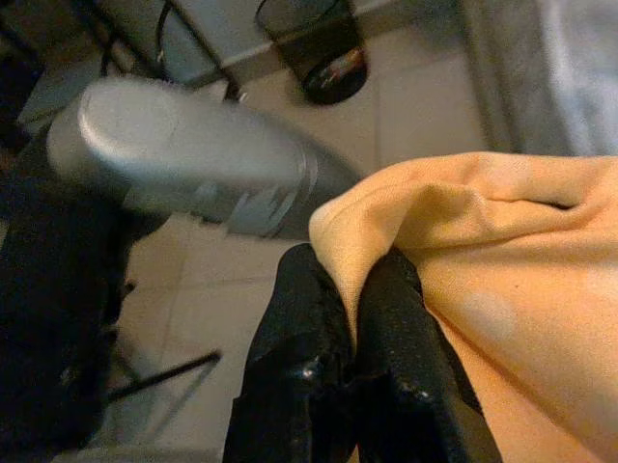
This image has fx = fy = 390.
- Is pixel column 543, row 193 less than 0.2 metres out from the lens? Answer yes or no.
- yes
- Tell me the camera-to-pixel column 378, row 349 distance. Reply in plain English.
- It's about 0.060 metres away.
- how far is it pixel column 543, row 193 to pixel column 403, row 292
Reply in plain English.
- roughly 0.049 metres
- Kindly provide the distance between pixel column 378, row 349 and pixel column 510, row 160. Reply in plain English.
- I get 0.059 metres.
